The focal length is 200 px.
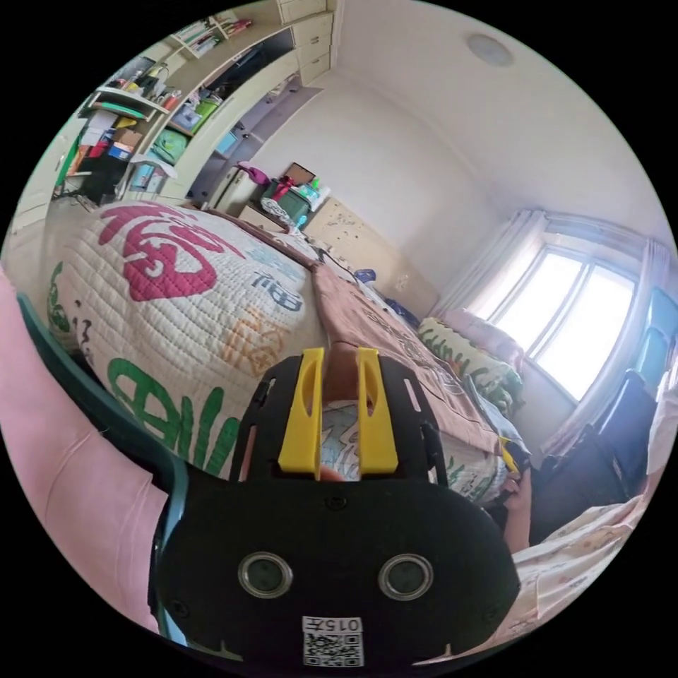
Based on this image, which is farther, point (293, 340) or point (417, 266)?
point (417, 266)

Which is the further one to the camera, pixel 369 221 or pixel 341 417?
pixel 369 221

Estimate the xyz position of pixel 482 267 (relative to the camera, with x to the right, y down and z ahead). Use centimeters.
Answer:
(218.9, -124.1, 253.2)

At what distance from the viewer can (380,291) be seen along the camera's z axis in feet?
10.511

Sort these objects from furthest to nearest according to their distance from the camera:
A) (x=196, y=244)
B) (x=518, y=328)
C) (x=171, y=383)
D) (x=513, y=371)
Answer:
(x=518, y=328), (x=513, y=371), (x=196, y=244), (x=171, y=383)

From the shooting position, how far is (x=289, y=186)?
6.856 feet

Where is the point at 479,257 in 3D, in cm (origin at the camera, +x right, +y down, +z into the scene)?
(227.2, -147.9, 265.8)

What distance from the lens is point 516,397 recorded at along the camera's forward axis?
4.695ft

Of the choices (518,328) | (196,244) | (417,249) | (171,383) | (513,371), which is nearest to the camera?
(171,383)

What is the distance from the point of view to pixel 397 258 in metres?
3.035

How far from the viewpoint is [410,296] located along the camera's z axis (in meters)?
3.318

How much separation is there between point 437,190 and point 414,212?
64.0 centimetres

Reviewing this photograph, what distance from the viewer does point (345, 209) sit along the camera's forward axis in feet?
8.675

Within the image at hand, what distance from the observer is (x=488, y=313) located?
8.212 feet

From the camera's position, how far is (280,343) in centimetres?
27.3

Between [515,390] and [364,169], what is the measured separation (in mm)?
3581

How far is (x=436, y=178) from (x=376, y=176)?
41.13 inches

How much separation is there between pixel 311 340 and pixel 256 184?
9.931 ft

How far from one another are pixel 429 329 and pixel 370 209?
210.9 centimetres

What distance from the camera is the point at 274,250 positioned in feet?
2.149

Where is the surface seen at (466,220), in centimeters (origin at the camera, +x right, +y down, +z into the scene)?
(219.9, -223.4, 271.1)

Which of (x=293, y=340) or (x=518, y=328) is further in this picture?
(x=518, y=328)

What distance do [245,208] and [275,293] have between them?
2.503 meters
